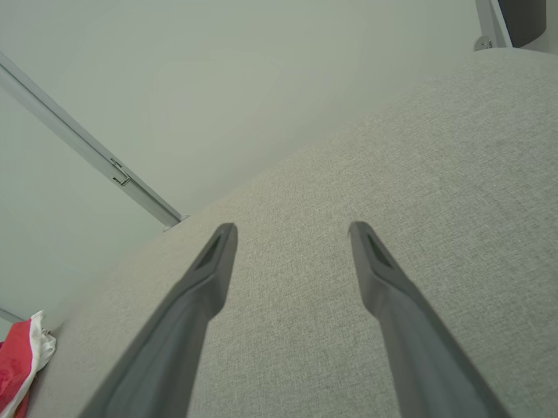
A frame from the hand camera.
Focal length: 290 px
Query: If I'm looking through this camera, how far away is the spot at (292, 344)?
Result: 213mm
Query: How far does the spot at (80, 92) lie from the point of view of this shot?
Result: 653mm
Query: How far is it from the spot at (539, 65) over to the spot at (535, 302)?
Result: 268mm
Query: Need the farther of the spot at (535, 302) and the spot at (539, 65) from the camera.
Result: the spot at (539, 65)
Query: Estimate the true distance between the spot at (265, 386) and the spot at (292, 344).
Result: 34mm
